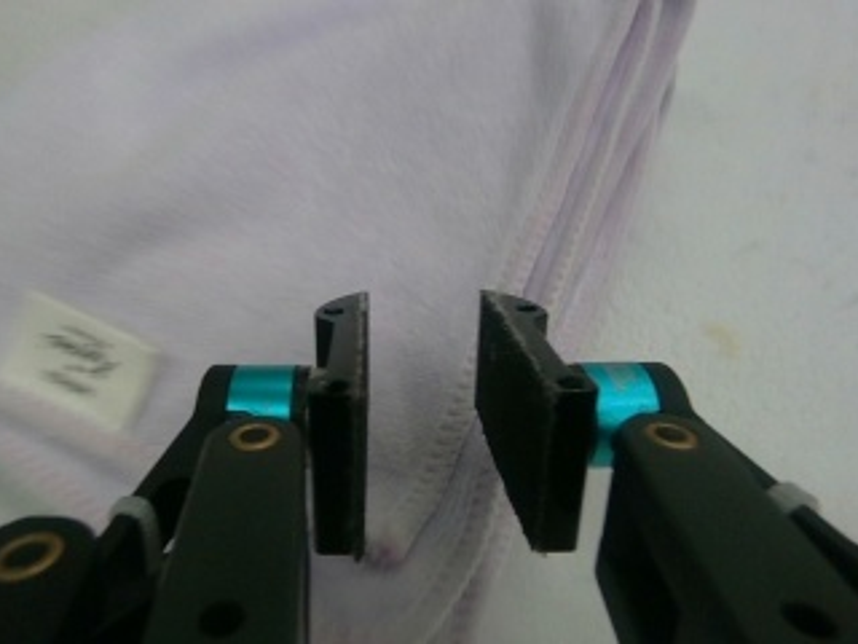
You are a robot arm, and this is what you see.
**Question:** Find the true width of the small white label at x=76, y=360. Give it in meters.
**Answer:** 0.027 meters

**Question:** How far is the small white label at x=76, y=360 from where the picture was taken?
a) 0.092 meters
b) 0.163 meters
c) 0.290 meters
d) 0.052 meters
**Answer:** b

